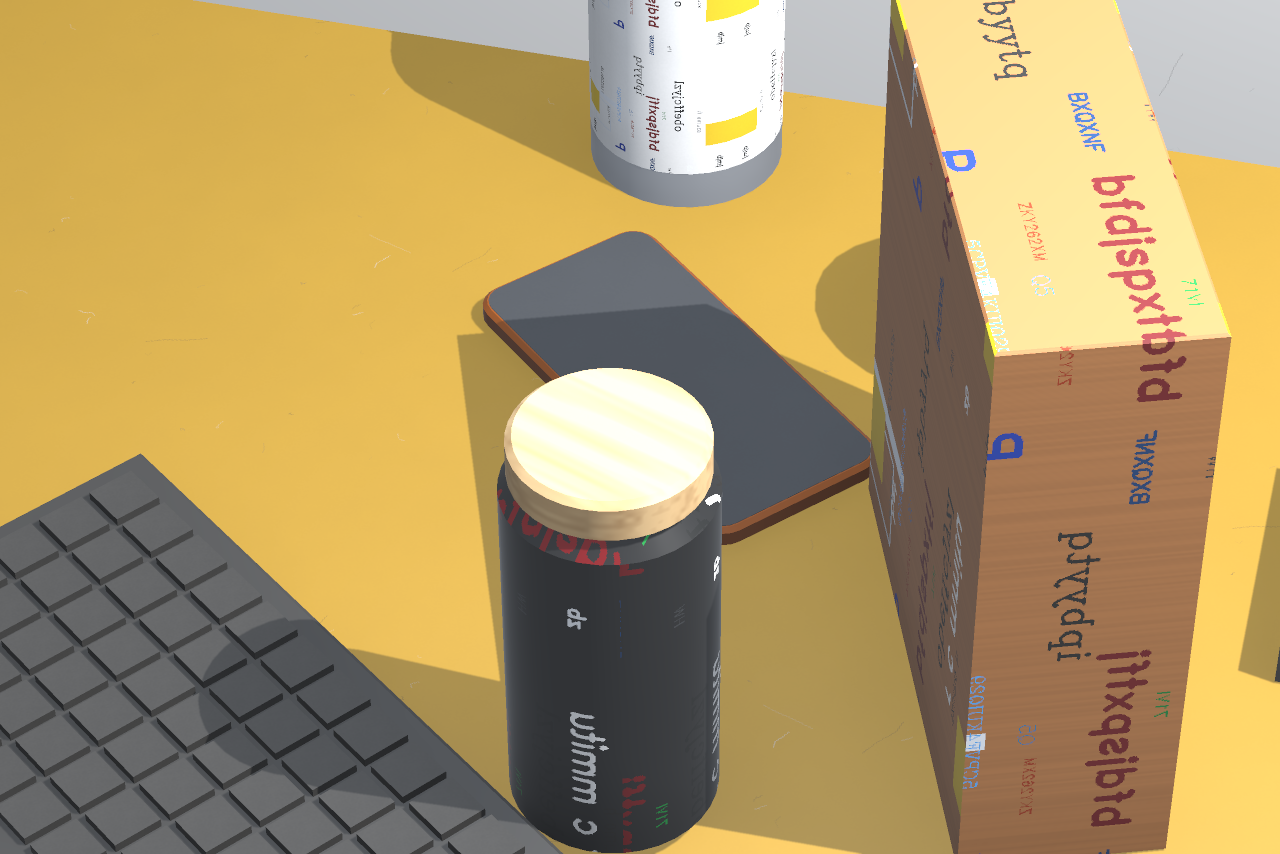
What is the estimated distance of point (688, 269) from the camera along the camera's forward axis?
1.339 m

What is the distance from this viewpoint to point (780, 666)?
121.0cm

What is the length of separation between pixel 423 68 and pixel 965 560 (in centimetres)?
42.3

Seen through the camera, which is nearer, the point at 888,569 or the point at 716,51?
the point at 888,569

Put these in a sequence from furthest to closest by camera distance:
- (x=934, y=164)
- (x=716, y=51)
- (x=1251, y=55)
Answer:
(x=1251, y=55)
(x=716, y=51)
(x=934, y=164)

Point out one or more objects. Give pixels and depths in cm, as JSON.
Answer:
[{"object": "jar", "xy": [611, 609], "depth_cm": 107.7}]

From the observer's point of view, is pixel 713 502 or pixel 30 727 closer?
pixel 713 502

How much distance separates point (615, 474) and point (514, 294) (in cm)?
27.4

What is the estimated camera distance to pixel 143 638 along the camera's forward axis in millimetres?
1197

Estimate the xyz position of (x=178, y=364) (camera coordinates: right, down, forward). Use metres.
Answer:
(-0.156, -0.021, 1.315)

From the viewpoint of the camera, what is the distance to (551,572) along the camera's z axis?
3.522 ft

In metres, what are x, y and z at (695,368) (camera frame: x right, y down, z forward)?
(0.018, -0.019, 1.299)

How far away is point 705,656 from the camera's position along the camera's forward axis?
111.2 centimetres

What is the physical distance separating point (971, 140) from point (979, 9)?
60 millimetres

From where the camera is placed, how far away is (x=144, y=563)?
4.006 feet

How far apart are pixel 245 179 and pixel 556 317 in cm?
14.1

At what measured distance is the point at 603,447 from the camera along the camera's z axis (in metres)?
1.071

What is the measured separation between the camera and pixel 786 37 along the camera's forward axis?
1830mm
